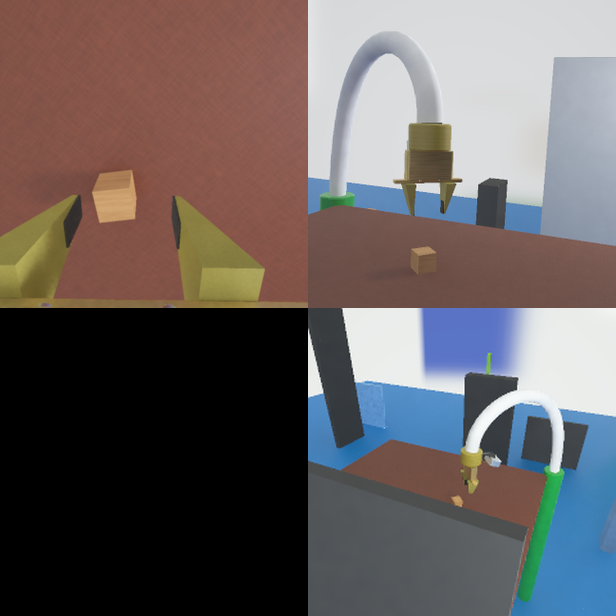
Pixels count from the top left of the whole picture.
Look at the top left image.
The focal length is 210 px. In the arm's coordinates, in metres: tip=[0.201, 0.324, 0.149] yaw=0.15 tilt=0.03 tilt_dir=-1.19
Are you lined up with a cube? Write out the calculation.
Cube: at (115, 196)
Going straight down, the gripper lands at: (133, 150)
Offset right in the picture ≈ -0.014 m
Offset up in the picture ≈ -0.028 m
Picture right, in the arm's axes = (cos(yaw), sin(yaw)) = (cos(0.15), sin(0.15)) = (0.989, 0.149)
Picture up, in the arm's axes = (-sin(yaw), cos(yaw)) = (-0.149, 0.989)
Move = offset right * picture right + offset up * picture up = -0.014 * (0.989, 0.149) + (-0.028) * (-0.149, 0.989) = (-0.010, -0.030) m
Target = tip + move = (0.201, 0.324) + (-0.010, -0.030) = (0.191, 0.294) m
Length of the move = sqrt((-0.010)^2 + (-0.030)^2) = 0.032 m
Lined up (within 0.02 m)? 0.032 >= 0.02, so no
